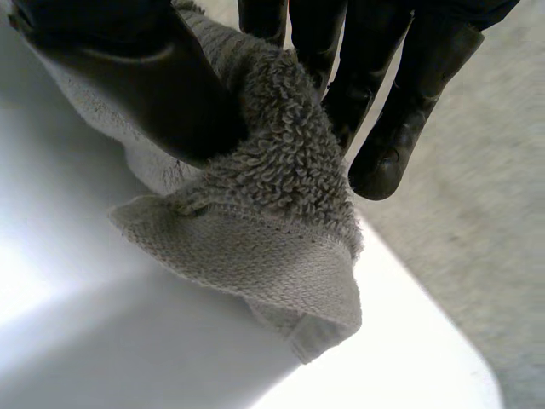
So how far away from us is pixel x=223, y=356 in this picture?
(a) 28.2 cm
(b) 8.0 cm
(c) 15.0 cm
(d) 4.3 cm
a
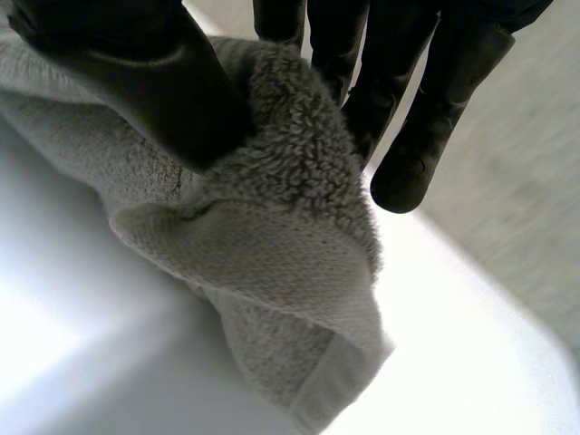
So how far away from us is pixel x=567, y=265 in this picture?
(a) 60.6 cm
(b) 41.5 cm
a
